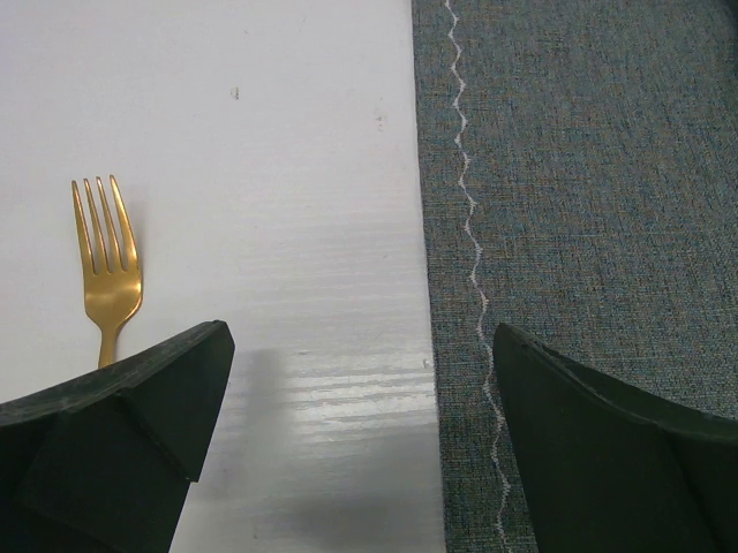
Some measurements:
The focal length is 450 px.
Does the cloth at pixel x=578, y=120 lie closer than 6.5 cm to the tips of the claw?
nope

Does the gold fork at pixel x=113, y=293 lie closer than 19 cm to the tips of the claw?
yep

